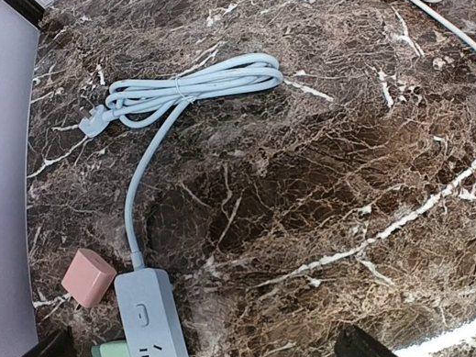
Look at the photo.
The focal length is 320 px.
**Taking the pink plug as zero, is the gripper's sideways error toward the camera's right or left?
[A] left
[B] right**
B

**If someone looks at this photo as it is, which side, right or left, should they search for the pink plug?
[A] left
[B] right**
A

